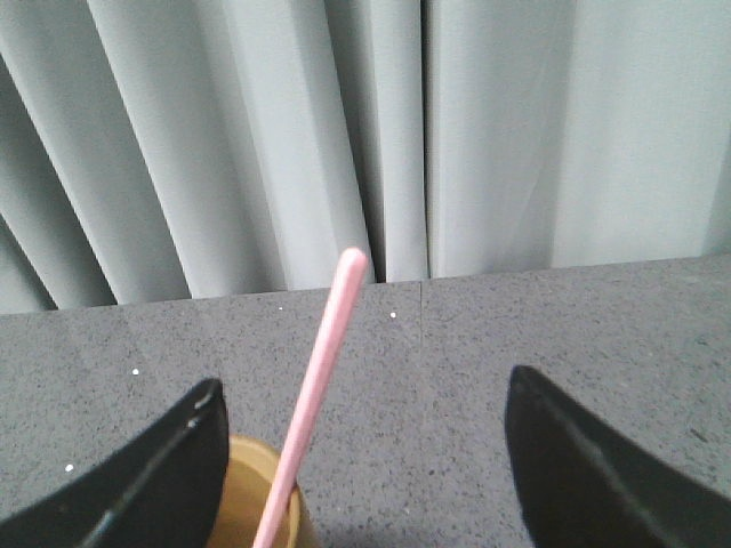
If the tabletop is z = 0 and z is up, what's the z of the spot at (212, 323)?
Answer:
approximately 0.0 cm
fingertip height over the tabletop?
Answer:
approximately 21.2 cm
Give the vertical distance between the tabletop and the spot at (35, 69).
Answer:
approximately 22.9 cm
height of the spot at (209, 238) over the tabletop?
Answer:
approximately 6.1 cm
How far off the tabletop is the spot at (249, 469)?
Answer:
approximately 12.0 cm
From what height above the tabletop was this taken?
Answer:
approximately 30.0 cm
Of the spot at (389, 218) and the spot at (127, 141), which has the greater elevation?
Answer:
the spot at (127, 141)
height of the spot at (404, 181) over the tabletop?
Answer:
approximately 10.1 cm
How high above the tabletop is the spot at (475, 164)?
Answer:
approximately 10.7 cm
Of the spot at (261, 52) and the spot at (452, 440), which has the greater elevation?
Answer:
the spot at (261, 52)
